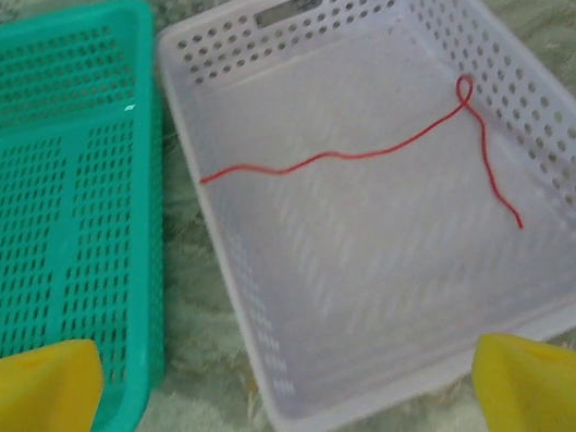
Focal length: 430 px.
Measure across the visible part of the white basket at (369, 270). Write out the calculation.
Real size: about 25.4 cm
Edges: (213, 242), (574, 100)
Size in the image = sqrt((574 - 213)^2 + (242 - 100)^2) = 388 px
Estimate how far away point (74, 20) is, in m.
0.370
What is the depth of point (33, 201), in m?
0.413
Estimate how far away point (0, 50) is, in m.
0.385
